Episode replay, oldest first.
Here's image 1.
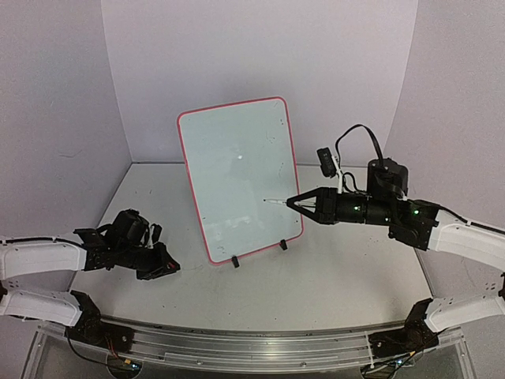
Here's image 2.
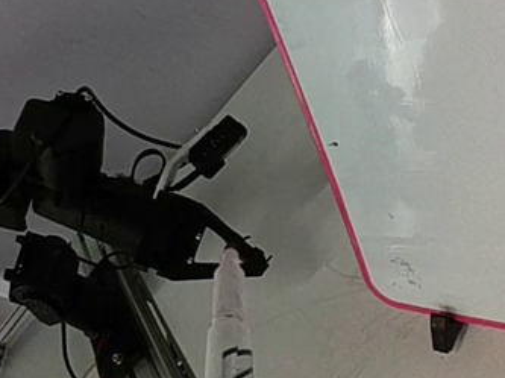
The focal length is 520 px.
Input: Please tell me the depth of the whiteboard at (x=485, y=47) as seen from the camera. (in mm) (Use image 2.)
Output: 231
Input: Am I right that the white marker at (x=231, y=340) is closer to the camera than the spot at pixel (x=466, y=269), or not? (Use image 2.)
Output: Yes.
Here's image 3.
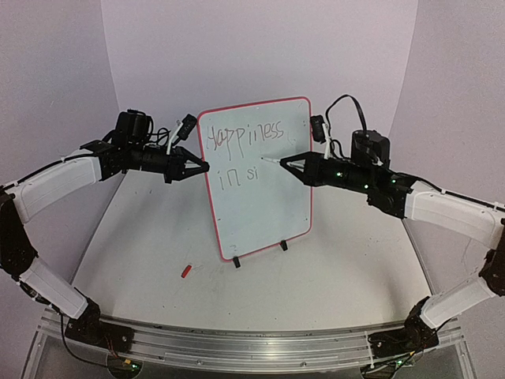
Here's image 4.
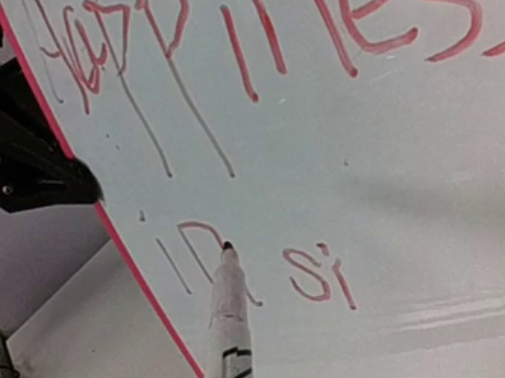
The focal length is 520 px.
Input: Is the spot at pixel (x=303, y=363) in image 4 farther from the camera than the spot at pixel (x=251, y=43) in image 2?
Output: No.
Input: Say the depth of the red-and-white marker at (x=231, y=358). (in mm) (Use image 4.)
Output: 119
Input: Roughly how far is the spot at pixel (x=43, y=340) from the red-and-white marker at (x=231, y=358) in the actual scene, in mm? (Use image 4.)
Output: 656
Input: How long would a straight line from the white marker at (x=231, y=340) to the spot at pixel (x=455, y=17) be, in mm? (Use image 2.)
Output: 201
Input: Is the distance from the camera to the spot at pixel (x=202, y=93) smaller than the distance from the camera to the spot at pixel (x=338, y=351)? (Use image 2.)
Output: No.
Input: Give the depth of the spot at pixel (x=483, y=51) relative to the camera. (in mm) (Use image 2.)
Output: 234
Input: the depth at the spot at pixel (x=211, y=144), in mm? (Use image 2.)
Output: 432
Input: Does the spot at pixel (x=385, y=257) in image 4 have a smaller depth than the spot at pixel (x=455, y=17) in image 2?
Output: Yes.
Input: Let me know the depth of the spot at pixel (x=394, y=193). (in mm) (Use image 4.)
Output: 167
